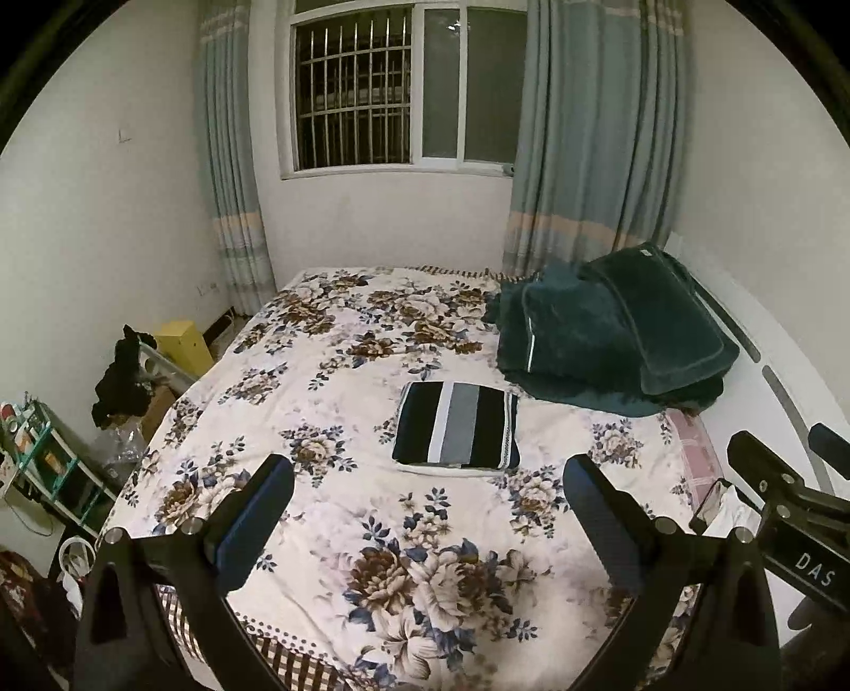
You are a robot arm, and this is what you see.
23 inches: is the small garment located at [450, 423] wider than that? No.
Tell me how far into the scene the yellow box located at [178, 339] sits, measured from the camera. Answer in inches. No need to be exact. 61 inches.
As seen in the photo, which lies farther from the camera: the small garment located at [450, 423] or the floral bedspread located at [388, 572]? The small garment.
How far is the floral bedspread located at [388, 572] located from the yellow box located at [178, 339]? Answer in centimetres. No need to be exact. 184 centimetres.
